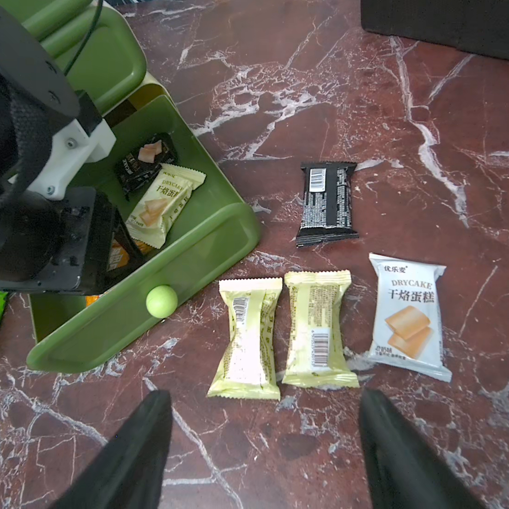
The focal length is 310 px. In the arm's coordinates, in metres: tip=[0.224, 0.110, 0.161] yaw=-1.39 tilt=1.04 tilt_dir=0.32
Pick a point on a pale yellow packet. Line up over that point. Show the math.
Pale yellow packet: pixel (250, 338)
Spot straight below the gripper: (314, 423)
Error right in the picture ≈ -0.041 m
Error up in the picture ≈ 0.050 m
Picture right, in the arm's axes = (cos(yaw), sin(yaw)) = (cos(-1.39), sin(-1.39)) = (0.180, -0.984)
Picture up, in the arm's axes = (-sin(yaw), cos(yaw)) = (0.984, 0.180)
Move = error right × picture right + error up × picture up = -0.041 × (0.180, -0.984) + 0.050 × (0.984, 0.180) = (0.042, 0.049) m
New position = tip + move = (0.224, 0.110) + (0.042, 0.049) = (0.266, 0.159) m
Length of the move = √(0.042² + 0.049²) = 0.065 m
Lined up before moving (within 0.02 m)? 0.065 ≥ 0.02, so no
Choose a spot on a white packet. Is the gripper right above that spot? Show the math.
White packet: pixel (409, 315)
Spot straight below the gripper: (314, 423)
Error right in the picture ≈ 0.074 m
Error up in the picture ≈ 0.062 m
Picture right, in the arm's axes = (cos(yaw), sin(yaw)) = (cos(-1.39), sin(-1.39)) = (0.180, -0.984)
Picture up, in the arm's axes = (-sin(yaw), cos(yaw)) = (0.984, 0.180)
Move = error right × picture right + error up × picture up = 0.074 × (0.180, -0.984) + 0.062 × (0.984, 0.180) = (0.074, -0.062) m
New position = tip + move = (0.224, 0.110) + (0.074, -0.062) = (0.298, 0.048) m
Length of the move = √(0.074² + (-0.062)²) = 0.097 m
Lined up (within 0.02 m)? 0.097 ≥ 0.02, so no
